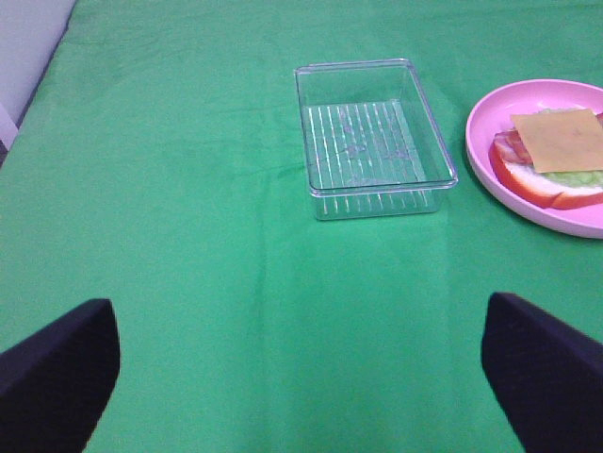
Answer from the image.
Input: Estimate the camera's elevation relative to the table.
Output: Approximately 356 millimetres
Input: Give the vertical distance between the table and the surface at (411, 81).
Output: Approximately 39 millimetres
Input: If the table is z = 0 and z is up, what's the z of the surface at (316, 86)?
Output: Approximately 24 millimetres
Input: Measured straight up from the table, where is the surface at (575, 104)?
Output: Approximately 15 millimetres
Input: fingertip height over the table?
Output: Approximately 242 millimetres
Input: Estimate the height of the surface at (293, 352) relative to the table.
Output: Approximately 0 millimetres
